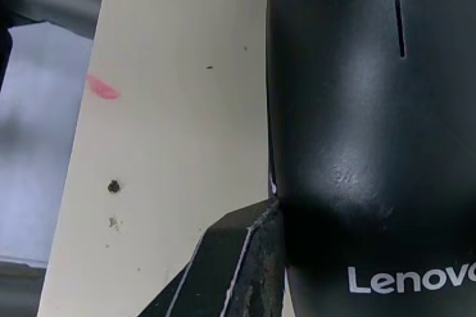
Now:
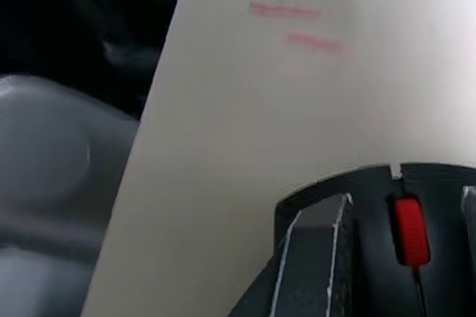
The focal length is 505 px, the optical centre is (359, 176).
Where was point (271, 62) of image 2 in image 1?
out of view
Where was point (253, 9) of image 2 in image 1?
out of view
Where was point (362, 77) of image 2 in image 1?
out of view
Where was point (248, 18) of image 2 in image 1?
out of view
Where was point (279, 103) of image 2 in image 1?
out of view
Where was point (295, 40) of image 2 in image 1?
out of view
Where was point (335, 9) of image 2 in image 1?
out of view
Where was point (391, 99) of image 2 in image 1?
out of view
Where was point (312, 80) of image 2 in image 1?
out of view
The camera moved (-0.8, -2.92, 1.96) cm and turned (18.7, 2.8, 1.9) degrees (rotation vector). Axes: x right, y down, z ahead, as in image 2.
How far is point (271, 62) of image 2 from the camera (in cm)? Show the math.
Match in image 1: out of view, so can't triangulate
Depth ~ 14.9 cm
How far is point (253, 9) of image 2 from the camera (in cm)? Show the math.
Match in image 1: out of view, so can't triangulate
Depth ~ 15.6 cm
